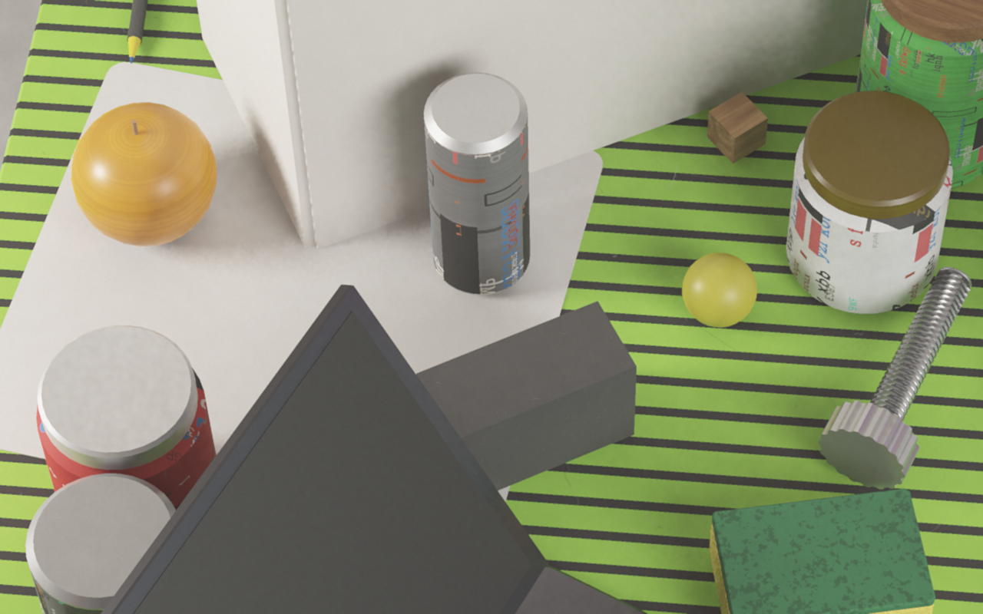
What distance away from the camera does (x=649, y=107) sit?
165.0 centimetres

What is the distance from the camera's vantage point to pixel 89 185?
1583 millimetres

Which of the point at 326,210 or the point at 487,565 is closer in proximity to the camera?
the point at 487,565

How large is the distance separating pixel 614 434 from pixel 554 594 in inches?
3.99

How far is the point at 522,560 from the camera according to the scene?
1484 millimetres

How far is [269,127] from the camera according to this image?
5.248 ft

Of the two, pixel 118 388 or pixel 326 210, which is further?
pixel 326 210

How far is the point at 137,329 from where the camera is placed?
145.8 cm

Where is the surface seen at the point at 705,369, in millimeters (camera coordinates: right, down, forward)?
(114, 33, 1577)

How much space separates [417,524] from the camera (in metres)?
1.426

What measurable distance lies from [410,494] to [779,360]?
0.842 ft

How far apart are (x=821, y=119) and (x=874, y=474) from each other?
18.7 centimetres

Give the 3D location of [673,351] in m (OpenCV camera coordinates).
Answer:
(0.098, 0.024, 1.584)

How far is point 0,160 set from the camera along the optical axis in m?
2.699

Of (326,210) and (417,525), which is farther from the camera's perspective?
(326,210)

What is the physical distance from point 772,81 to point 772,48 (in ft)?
0.099

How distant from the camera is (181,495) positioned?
4.802ft
